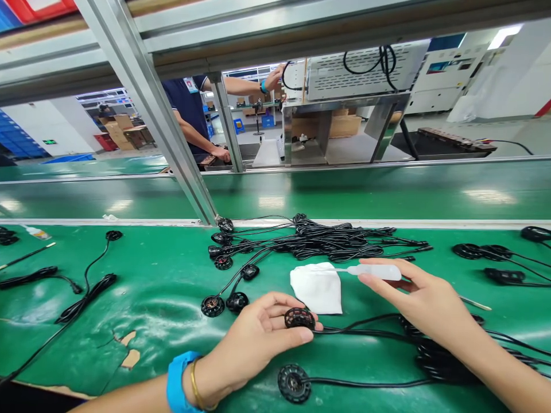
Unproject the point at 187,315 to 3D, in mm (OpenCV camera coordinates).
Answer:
(-153, 252, 295)

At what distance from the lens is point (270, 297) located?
0.852ft

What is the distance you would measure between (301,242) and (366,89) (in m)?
0.711

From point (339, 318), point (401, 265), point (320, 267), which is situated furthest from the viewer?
point (320, 267)

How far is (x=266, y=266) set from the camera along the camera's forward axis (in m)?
0.379

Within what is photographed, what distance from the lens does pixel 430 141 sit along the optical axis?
1172mm

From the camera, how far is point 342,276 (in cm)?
36.1

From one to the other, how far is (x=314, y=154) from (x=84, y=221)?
1.083 metres

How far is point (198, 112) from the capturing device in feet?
3.394

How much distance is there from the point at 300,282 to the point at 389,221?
12.34 inches

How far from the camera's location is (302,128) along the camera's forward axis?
3.950 feet

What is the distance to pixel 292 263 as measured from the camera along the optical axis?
0.394 metres

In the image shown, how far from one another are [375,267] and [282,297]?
14.0 cm

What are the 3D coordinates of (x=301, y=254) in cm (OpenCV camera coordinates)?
(5.2, 13.5, 39.6)

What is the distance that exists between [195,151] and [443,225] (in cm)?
130.7

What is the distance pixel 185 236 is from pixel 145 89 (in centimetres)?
41.5

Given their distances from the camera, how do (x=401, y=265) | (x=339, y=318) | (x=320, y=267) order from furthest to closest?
(x=320, y=267)
(x=339, y=318)
(x=401, y=265)

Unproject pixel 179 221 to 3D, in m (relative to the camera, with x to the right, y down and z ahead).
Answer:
(-0.303, 0.063, 0.526)

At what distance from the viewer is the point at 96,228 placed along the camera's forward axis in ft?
1.745

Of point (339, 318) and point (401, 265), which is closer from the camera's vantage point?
point (401, 265)

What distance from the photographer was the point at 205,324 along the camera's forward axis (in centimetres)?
28.2
